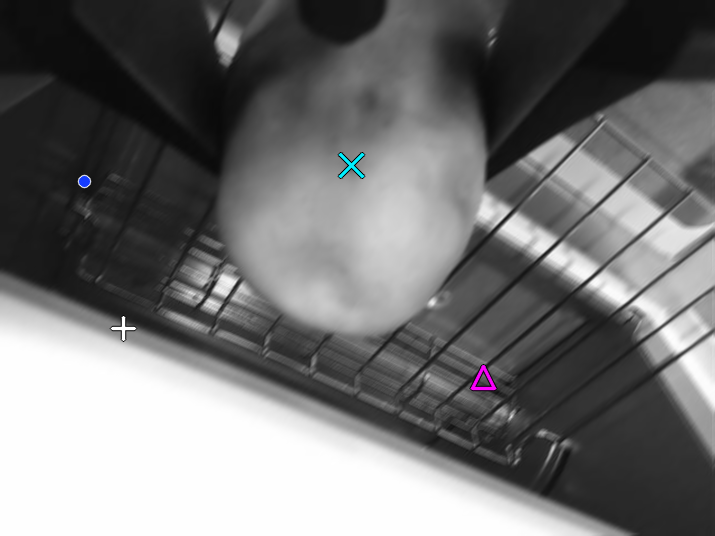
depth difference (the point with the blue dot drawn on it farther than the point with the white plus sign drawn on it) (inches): 8
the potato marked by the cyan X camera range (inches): 3
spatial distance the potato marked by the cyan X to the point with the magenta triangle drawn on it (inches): 11
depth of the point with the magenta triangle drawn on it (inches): 13
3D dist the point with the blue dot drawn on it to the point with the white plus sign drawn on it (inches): 9
